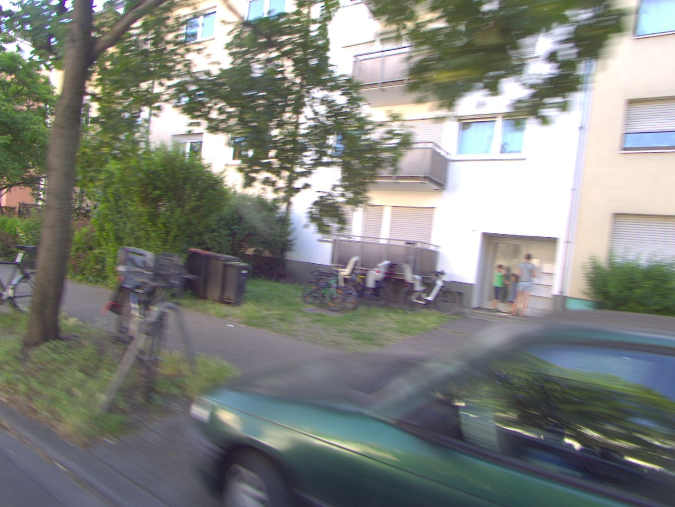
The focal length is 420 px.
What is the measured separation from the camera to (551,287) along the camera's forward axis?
12113 mm

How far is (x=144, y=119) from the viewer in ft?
18.3

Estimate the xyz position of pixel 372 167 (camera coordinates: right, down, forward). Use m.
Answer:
(0.54, -1.26, 6.42)

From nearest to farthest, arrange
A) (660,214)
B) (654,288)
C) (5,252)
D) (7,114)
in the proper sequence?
(654,288), (660,214), (5,252), (7,114)

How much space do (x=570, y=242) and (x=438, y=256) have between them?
3.60 m

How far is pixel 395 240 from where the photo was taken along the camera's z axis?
13710mm

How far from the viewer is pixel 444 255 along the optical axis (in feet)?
41.8

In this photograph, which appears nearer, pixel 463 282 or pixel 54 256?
pixel 54 256

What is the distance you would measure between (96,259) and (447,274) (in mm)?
9130

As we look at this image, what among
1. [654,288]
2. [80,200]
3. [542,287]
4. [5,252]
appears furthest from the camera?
[80,200]

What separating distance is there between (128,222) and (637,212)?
1182cm

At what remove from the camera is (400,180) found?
39.8ft

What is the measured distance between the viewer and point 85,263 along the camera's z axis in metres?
10.5

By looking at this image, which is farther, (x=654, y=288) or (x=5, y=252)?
(x=5, y=252)

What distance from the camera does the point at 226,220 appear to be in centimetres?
1328

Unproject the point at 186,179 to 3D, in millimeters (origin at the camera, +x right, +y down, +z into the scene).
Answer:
(-3210, -1516, 9006)

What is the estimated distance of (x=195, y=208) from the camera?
9007 millimetres

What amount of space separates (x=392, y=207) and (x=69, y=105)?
10.3 metres

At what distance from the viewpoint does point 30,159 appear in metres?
16.6

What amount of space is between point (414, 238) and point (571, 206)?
4525 millimetres

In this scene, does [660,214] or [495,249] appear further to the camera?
[495,249]

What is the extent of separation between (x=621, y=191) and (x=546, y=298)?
3.46 metres

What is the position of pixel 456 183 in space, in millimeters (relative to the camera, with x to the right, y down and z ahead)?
(3629, -2037, 12691)
